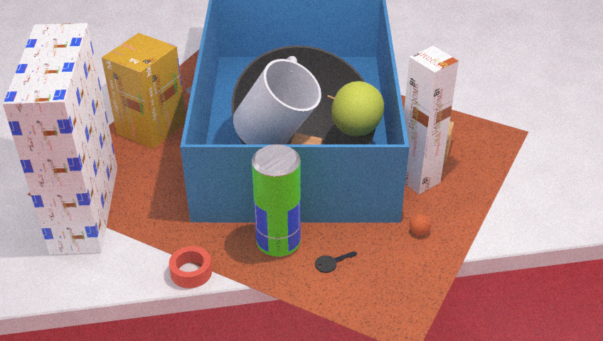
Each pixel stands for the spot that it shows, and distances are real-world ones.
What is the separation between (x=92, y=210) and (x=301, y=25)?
48.5 centimetres

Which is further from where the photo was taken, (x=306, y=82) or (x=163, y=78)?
(x=163, y=78)

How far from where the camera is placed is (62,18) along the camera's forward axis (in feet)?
4.411

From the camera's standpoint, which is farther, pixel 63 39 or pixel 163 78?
pixel 163 78

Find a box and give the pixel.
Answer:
(145, 89)

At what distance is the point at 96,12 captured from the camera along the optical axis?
1361mm

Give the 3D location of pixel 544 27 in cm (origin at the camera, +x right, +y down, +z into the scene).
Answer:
(41.2, -24.3, 131.8)

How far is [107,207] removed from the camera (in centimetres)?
96.4

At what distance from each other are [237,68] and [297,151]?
1.218 feet

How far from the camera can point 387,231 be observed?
949mm

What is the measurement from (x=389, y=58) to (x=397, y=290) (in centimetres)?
33.5

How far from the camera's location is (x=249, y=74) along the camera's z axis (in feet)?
3.325

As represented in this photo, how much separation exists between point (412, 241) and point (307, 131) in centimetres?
22.4

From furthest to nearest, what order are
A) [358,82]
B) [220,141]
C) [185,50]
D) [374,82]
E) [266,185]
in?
1. [185,50]
2. [374,82]
3. [220,141]
4. [358,82]
5. [266,185]

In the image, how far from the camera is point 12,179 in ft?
3.363

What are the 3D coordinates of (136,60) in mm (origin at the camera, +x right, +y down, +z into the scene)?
(-214, -143, 1008)

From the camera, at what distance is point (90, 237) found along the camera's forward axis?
0.905 m

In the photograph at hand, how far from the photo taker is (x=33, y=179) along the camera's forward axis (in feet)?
2.766
